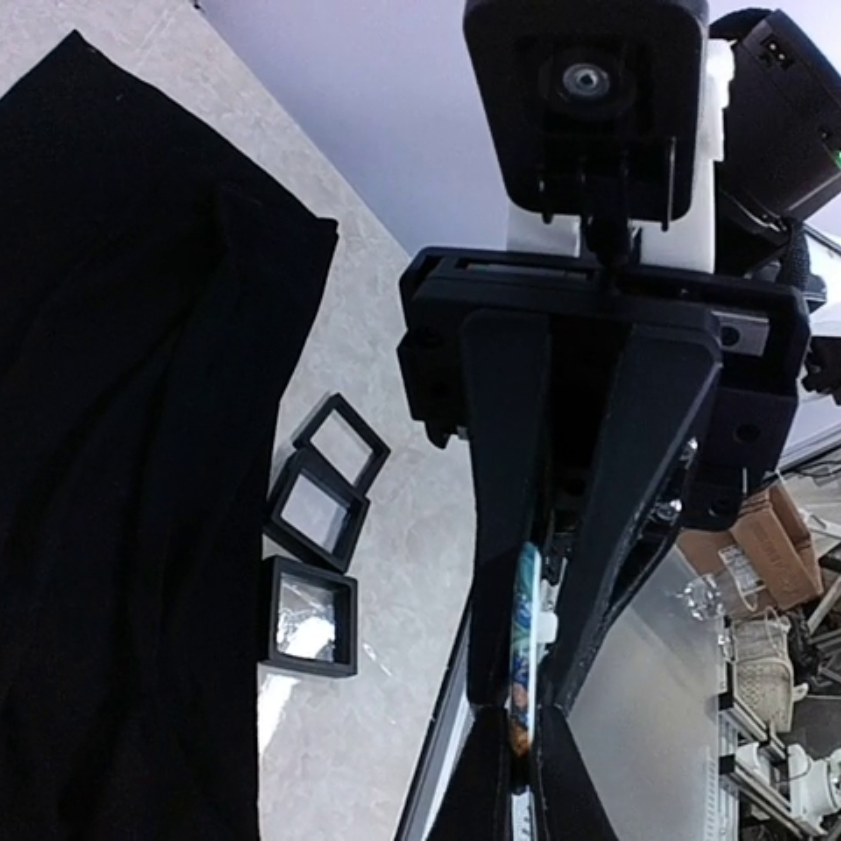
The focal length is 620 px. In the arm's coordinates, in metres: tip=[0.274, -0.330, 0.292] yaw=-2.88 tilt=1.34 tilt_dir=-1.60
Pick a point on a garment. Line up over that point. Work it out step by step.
Garment: pixel (134, 275)
Where the gripper would land: (93, 769)
Offset right in the image ≈ -0.097 m (as if seen from straight overhead; perspective puts the point's pixel right of the landing spot)
Offset up in the image ≈ 0.300 m
Image right, in the arm's axes = (cos(yaw), sin(yaw)) = (cos(-2.88), sin(-2.88)) = (-0.966, -0.259)
Image up, in the arm's axes = (-sin(yaw), cos(yaw)) = (0.259, -0.966)
Move = offset right * image right + offset up * image up = -0.097 * (-0.966, -0.259) + 0.300 * (0.259, -0.966) = (0.171, -0.265) m
Goal = tip + move = (0.274, -0.330) + (0.171, -0.265) = (0.445, -0.595) m
Distance to move = sqrt(0.171^2 + (-0.265)^2) = 0.315 m
Already lined up (within 0.02 m)? 0.315 >= 0.02, so no
